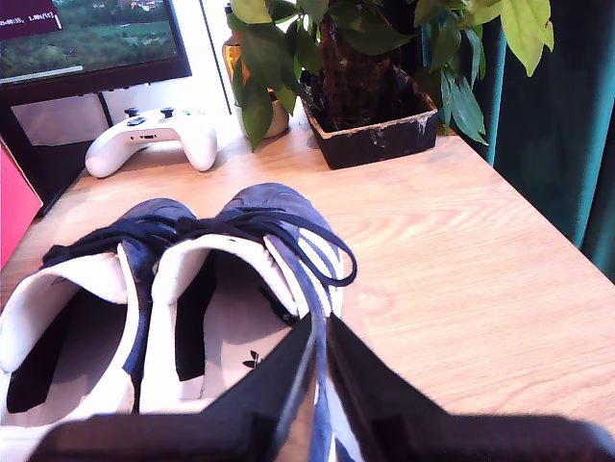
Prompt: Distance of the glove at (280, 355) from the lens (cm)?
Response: not found

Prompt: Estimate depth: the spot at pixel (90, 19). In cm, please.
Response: 38.7 centimeters

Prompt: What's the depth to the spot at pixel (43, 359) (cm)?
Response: 24.2 centimeters

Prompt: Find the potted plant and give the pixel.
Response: (370, 87)

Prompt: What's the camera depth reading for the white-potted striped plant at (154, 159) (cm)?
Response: not in the image

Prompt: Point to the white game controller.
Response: (155, 135)

